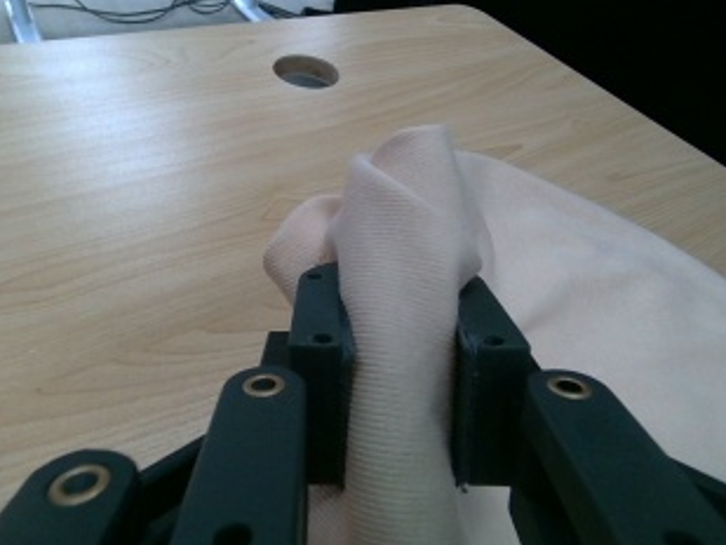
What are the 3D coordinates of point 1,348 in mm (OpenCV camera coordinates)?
(-138, 29, 186)

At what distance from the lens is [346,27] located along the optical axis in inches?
17.26

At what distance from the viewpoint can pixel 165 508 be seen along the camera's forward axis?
6.6cm

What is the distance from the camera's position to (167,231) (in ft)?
0.79

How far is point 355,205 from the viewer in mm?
101

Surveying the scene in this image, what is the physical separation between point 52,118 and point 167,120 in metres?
0.06

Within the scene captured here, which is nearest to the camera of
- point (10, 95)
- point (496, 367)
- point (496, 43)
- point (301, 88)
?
point (496, 367)

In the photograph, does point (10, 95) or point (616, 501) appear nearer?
point (616, 501)

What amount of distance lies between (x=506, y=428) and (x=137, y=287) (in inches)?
7.22

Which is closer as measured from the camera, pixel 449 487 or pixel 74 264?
pixel 449 487

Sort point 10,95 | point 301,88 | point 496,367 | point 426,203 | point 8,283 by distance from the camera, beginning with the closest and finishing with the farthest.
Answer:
point 496,367 < point 426,203 < point 8,283 < point 10,95 < point 301,88

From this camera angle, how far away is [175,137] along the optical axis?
0.953 feet

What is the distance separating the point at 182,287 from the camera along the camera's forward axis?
22.2cm

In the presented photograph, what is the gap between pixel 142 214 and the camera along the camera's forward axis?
245 mm

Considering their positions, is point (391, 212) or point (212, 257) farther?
point (212, 257)

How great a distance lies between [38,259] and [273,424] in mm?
203

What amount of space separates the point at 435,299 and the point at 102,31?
1.83 metres

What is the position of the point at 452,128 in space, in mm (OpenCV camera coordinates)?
(62, -101, 357)

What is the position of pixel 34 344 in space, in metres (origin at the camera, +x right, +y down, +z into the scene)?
(-0.127, 0.028, 0.190)

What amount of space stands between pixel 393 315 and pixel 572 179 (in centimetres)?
29.8

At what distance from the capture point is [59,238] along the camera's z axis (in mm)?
225

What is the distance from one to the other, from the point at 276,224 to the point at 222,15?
1784 mm

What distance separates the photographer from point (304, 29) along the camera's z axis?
417mm
